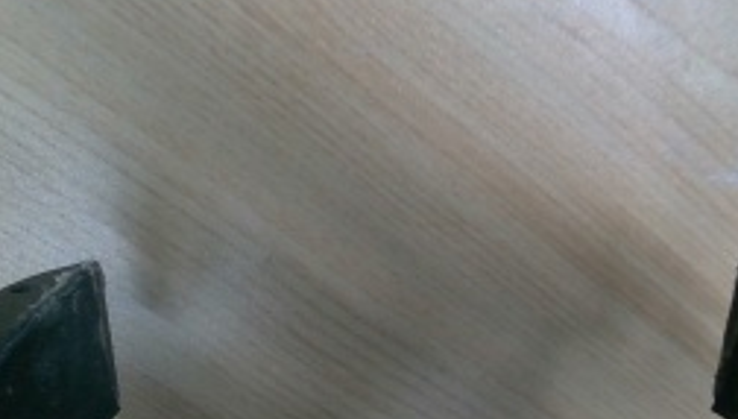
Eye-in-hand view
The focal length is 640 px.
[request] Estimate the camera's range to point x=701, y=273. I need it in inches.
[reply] 4.2 in
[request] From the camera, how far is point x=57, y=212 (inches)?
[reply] 3.8 in
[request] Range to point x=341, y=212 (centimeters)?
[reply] 10.0 cm
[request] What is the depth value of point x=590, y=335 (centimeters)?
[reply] 10.8 cm
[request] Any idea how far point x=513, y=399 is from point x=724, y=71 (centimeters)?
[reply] 6.3 cm
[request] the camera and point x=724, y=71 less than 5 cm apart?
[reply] nope
